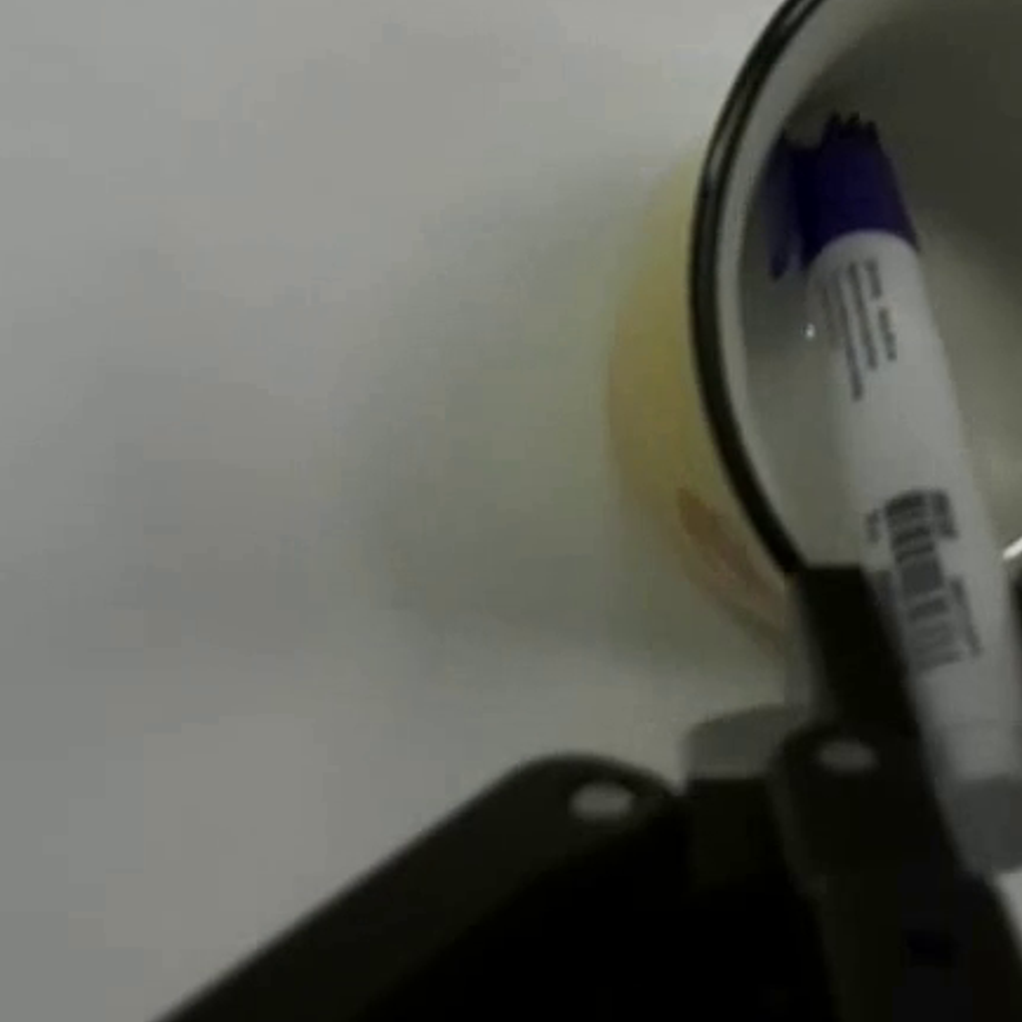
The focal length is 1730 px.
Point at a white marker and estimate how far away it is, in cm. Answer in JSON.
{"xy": [910, 486], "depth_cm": 17.0}
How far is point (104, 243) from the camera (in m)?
0.245
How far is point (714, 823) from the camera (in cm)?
12.8
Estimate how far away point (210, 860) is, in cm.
24.6
